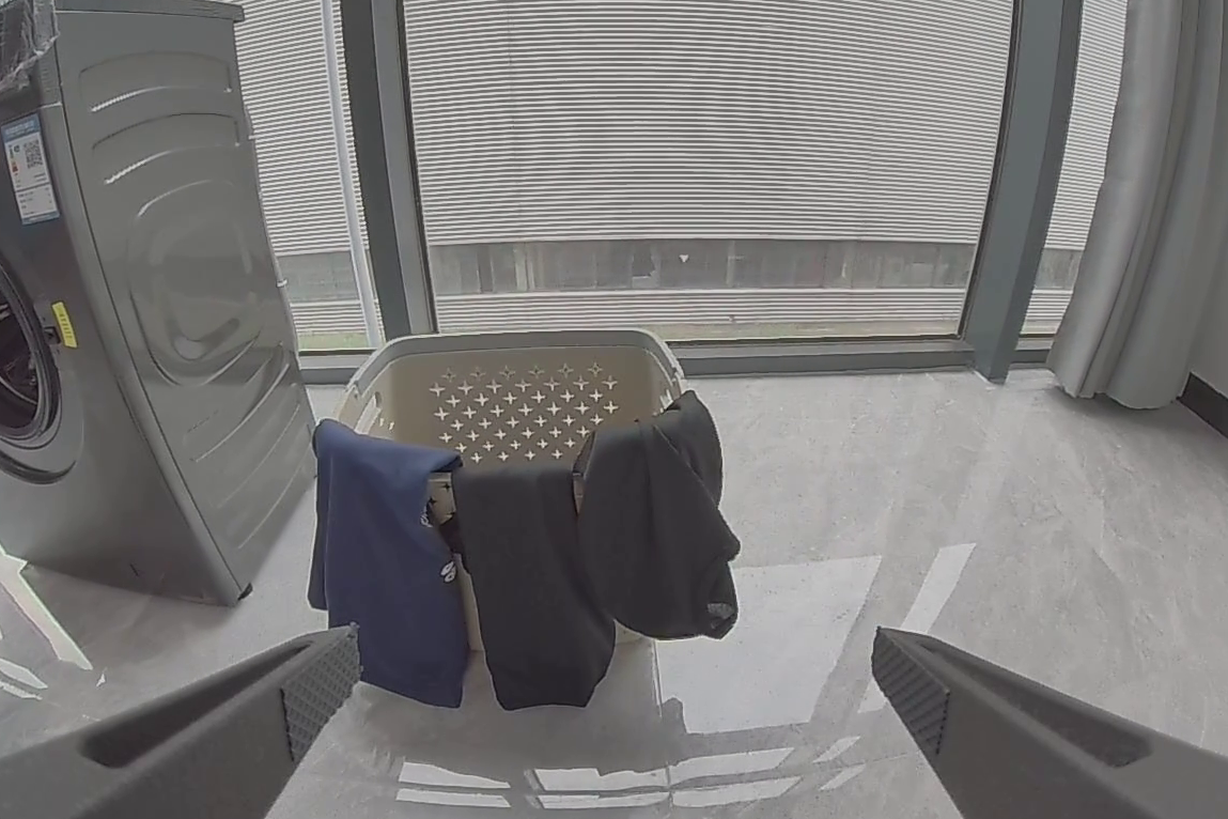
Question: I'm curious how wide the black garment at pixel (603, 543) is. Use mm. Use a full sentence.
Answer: The physical width of the black garment at pixel (603, 543) comes out to 137 mm.

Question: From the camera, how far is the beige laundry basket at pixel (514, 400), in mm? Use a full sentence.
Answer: The range from the camera to the beige laundry basket at pixel (514, 400) is 769 mm.

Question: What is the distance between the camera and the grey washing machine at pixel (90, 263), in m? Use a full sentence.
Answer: From the viewpoint of this photo, the grey washing machine at pixel (90, 263) is 0.460 m away.

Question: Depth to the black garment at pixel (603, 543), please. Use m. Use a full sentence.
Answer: In camera coordinates, the black garment at pixel (603, 543) has a depth of 0.517 m.

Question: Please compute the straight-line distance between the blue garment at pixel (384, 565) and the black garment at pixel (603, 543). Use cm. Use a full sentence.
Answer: Measured point to point, the blue garment at pixel (384, 565) and the black garment at pixel (603, 543) are 21.6 cm apart.

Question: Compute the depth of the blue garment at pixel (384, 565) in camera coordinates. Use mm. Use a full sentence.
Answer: The estimated depth of the blue garment at pixel (384, 565) from the camera is 505 mm.

